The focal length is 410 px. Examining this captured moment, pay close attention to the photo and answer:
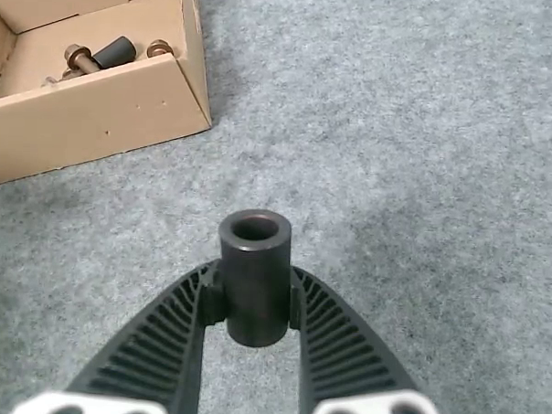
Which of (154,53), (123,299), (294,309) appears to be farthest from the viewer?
(154,53)

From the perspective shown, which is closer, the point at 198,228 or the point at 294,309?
the point at 294,309

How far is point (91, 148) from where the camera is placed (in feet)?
0.970

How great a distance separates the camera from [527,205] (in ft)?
0.758

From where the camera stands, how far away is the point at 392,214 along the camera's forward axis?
24.4 cm

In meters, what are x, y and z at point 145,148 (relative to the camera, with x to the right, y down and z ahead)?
(-0.095, -0.043, 0.304)

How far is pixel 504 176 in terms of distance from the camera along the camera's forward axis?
0.241 m

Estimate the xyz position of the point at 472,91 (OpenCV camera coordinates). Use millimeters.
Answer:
(131, -77, 275)

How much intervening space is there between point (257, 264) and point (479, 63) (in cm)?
25.4

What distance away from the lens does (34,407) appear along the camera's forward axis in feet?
0.231

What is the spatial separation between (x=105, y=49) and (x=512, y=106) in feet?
0.995

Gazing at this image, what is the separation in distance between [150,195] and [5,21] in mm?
257

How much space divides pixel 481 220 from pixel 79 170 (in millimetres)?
273

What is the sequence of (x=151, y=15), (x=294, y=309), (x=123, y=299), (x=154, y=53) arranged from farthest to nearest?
(x=151, y=15), (x=154, y=53), (x=123, y=299), (x=294, y=309)

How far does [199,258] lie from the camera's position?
9.96 inches

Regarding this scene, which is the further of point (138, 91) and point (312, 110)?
point (312, 110)

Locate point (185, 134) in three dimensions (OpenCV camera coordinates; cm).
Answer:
(-6.5, -5.2, 29.8)

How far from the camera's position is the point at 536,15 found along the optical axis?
11.70 inches

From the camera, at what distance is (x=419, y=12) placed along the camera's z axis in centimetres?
31.9

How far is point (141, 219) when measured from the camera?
274 mm

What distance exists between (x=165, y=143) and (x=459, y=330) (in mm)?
225

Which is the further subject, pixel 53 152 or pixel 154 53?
pixel 154 53

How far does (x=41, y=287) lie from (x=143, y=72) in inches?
5.86
